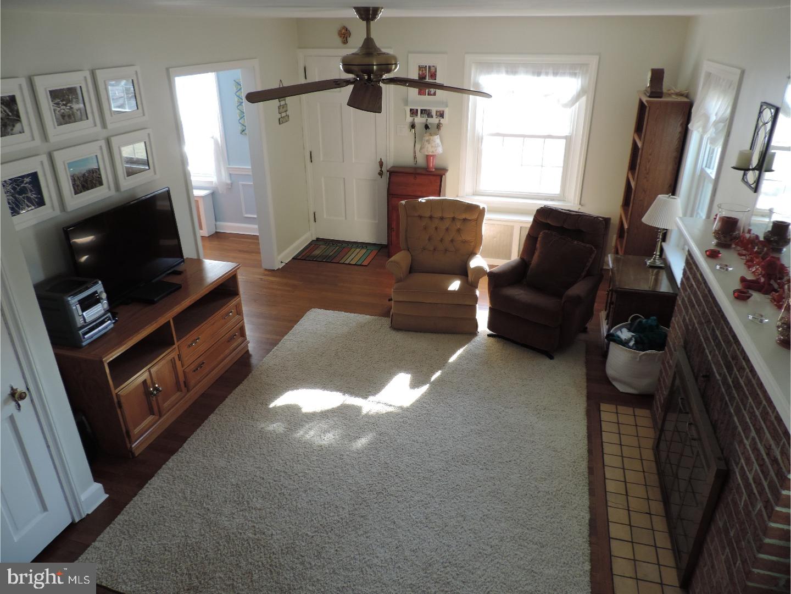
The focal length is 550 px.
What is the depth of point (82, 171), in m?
3.309
